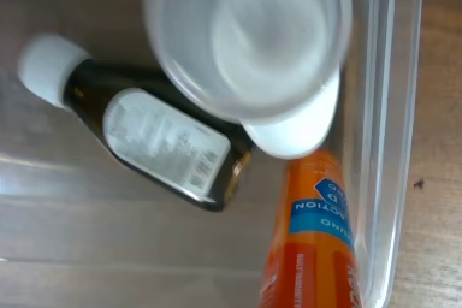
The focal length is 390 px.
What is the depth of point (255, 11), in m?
0.08
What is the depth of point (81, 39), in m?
0.20
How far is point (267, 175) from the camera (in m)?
0.22
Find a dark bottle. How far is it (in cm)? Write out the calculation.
Position in the image: (182, 146)
Edge pixels: (33, 41), (237, 183)
Span in the image = √((237 - 33)² + (183 - 41)²) = 249 px
Actual span ≈ 11.9 cm
Distance from the camera = focal length · actual span / span in the image = 390 · 11.9 / 249 = 18.6 cm
